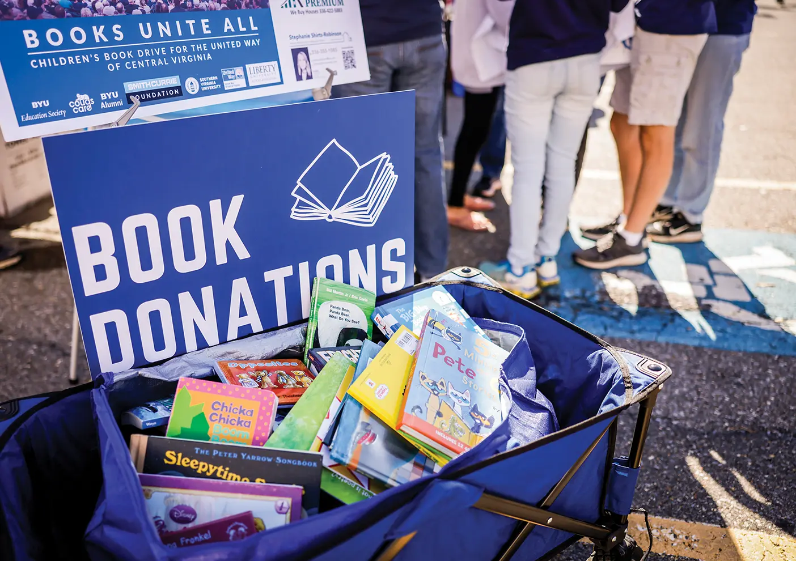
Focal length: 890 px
**Question:** How far away does the blue book located at (376, 441) sit from the point where this was shot?
**Answer:** Approx. 115.5 cm

**Question:** Give the 3D distance separating the blue book located at (376, 441) and the pink and green book cover located at (221, 412).
**Answer:** Approx. 20.9 cm

